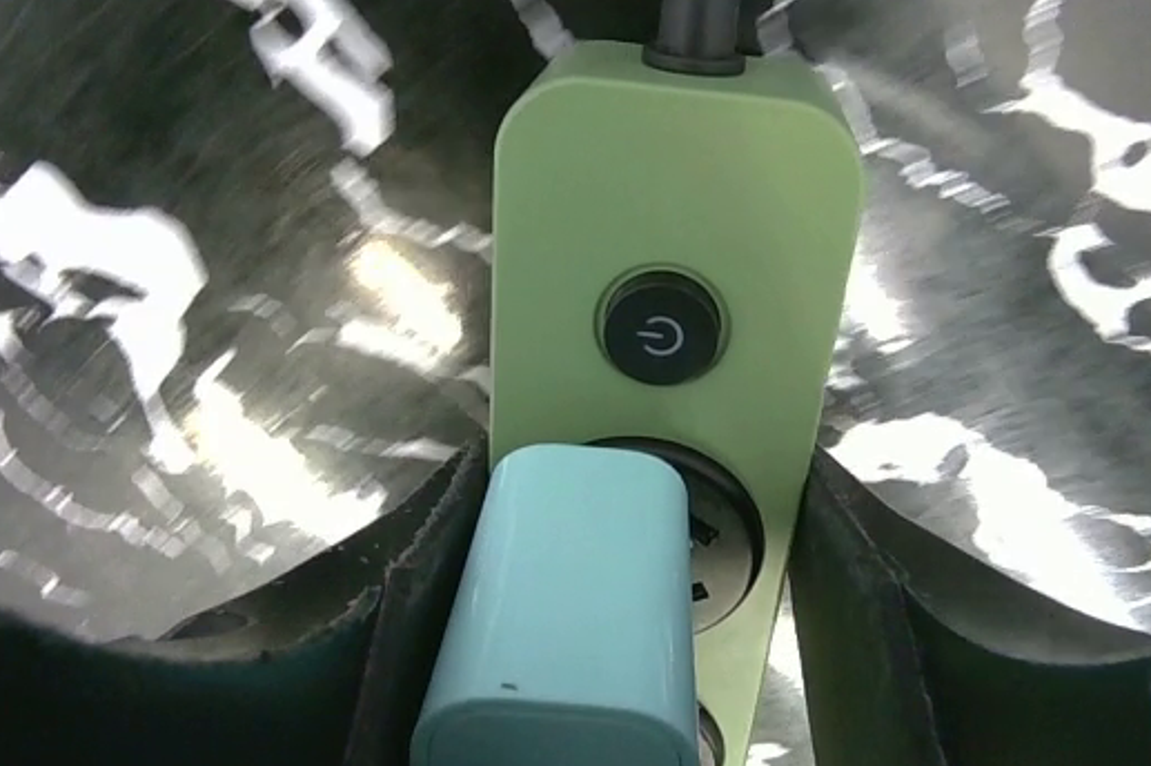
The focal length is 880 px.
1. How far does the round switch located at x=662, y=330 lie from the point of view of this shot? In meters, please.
0.112 meters
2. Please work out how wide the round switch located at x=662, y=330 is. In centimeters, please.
1.5 centimeters
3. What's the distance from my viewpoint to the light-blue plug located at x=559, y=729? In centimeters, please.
7.8 centimeters
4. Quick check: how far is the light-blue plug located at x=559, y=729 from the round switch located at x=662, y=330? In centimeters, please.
5.0 centimeters
